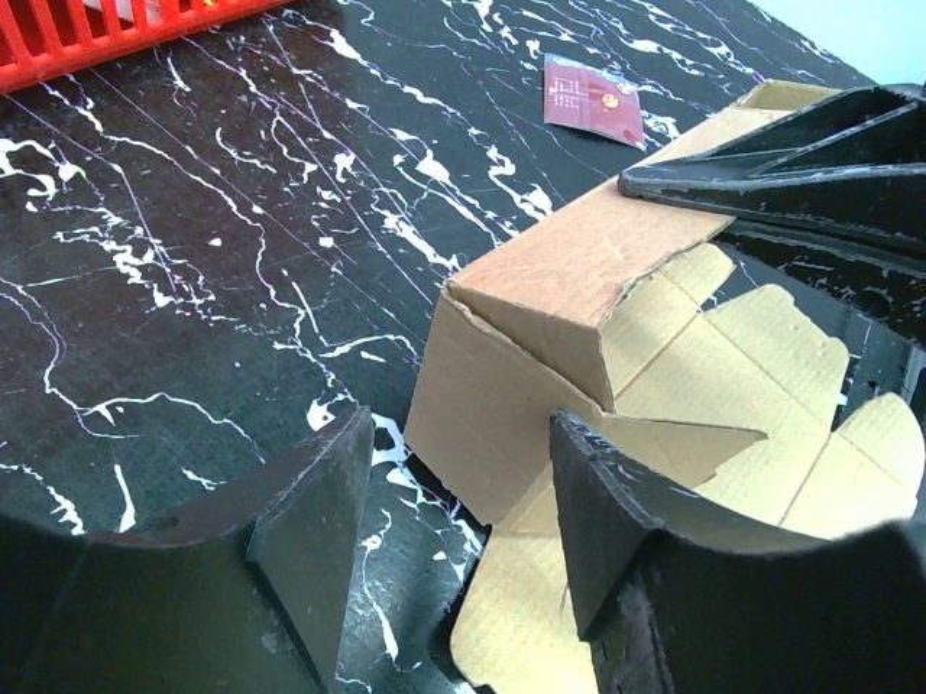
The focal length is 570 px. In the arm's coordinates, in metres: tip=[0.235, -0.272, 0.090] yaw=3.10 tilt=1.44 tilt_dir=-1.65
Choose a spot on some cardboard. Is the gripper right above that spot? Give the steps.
Cardboard: pixel (580, 317)
Going straight down, the gripper lands at: (408, 512)
Offset right in the picture ≈ 0.018 m
Offset up in the picture ≈ 0.010 m
Picture right, in the arm's axes = (cos(yaw), sin(yaw)) = (cos(3.10), sin(3.10)) = (-0.999, 0.042)
Picture up, in the arm's axes = (-sin(yaw), cos(yaw)) = (-0.042, -0.999)
Move = offset right * picture right + offset up * picture up = 0.018 * (-0.999, 0.042) + 0.010 * (-0.042, -0.999) = (-0.018, -0.009) m
New position = tip + move = (0.235, -0.272) + (-0.018, -0.009) = (0.217, -0.281) m
Length of the move = sqrt((-0.018)^2 + (-0.009)^2) = 0.02012 m
Lined up (within 0.02 m)? 0.02012 >= 0.02, so no
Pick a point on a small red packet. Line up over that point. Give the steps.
Small red packet: pixel (589, 100)
Going straight down, the gripper lands at: (408, 512)
Offset right in the picture ≈ 0.101 m
Offset up in the picture ≈ 0.275 m
Picture right, in the arm's axes = (cos(yaw), sin(yaw)) = (cos(3.10), sin(3.10)) = (-0.999, 0.042)
Picture up, in the arm's axes = (-sin(yaw), cos(yaw)) = (-0.042, -0.999)
Move = offset right * picture right + offset up * picture up = 0.101 * (-0.999, 0.042) + 0.275 * (-0.042, -0.999) = (-0.112, -0.270) m
New position = tip + move = (0.235, -0.272) + (-0.112, -0.270) = (0.123, -0.542) m
Length of the move = sqrt((-0.112)^2 + (-0.270)^2) = 0.292 m
Lined up to begin with (within 0.02 m)? 0.292 >= 0.02, so no
